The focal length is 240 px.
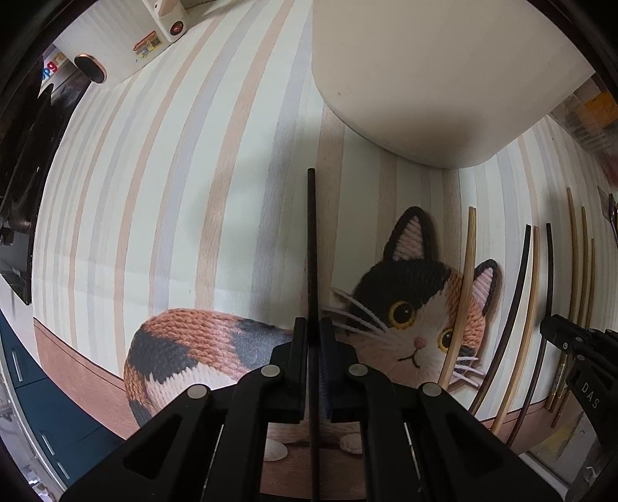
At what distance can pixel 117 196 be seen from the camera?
0.13 meters

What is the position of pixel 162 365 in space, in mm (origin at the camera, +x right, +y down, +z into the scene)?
(-98, 69, 126)

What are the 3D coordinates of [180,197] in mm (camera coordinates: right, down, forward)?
(-82, -42, 131)

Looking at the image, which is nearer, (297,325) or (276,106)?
(297,325)

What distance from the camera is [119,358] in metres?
0.13

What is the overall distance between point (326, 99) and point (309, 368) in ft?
0.53

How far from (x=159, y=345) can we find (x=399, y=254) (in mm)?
162

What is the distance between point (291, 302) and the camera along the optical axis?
0.12 m

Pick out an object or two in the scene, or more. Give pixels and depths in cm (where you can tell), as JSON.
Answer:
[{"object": "black chopstick", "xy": [311, 239], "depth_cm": 12.6}, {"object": "striped cat-print mat", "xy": [162, 193], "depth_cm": 13.2}, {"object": "white container", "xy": [444, 77]}]

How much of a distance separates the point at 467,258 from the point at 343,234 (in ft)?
0.27

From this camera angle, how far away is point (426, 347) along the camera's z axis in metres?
0.12

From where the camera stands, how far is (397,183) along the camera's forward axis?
0.13m

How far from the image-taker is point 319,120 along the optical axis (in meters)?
0.13

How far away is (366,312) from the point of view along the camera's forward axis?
12.4 cm

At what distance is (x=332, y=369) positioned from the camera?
0.08 m

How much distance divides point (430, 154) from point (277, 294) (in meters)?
0.12
